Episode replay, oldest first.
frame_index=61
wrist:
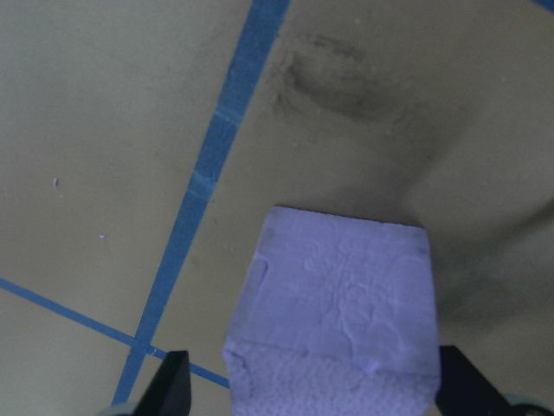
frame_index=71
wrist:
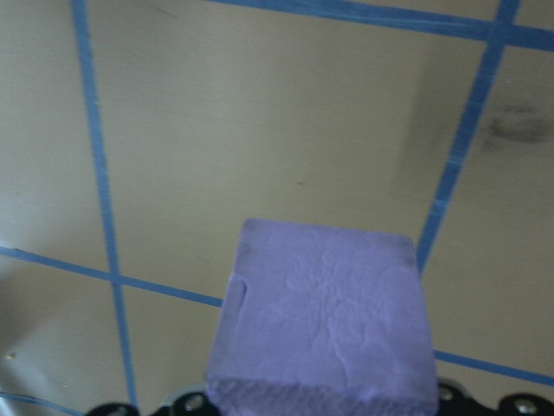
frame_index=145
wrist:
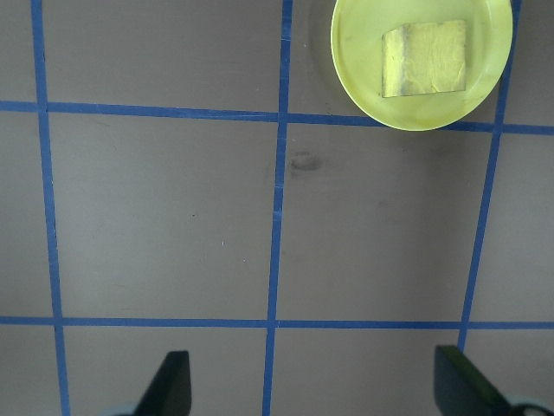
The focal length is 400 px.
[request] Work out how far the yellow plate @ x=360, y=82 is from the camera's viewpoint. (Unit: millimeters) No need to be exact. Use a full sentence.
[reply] The yellow plate @ x=360, y=82 lies at roughly 414 mm from the camera.
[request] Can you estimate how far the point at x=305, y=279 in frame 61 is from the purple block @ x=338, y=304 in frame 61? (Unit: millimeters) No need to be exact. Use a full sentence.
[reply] The segment joining the purple block @ x=338, y=304 in frame 61 and the point at x=305, y=279 in frame 61 has a length of 14 mm.
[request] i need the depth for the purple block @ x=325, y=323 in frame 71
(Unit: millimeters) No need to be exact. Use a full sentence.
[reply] The z-distance from the camera to the purple block @ x=325, y=323 in frame 71 is 115 mm.
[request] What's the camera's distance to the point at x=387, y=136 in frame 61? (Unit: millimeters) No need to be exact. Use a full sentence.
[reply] In camera coordinates, the point at x=387, y=136 in frame 61 has a depth of 131 mm.
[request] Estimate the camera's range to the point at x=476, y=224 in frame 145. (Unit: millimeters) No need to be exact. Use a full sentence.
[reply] The point at x=476, y=224 in frame 145 sits 464 mm from the camera.
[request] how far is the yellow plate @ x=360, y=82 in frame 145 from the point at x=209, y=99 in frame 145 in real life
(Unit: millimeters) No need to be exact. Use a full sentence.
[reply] The Euclidean distance from the point at x=209, y=99 in frame 145 to the yellow plate @ x=360, y=82 in frame 145 measures 157 mm.
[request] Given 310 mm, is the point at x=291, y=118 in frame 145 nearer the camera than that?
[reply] Nope.
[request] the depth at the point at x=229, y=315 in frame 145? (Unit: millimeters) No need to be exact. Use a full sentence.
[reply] The point at x=229, y=315 in frame 145 lies at roughly 470 mm from the camera.
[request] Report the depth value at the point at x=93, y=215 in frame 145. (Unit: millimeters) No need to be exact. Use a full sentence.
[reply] The camera is separated from the point at x=93, y=215 in frame 145 by 432 mm.
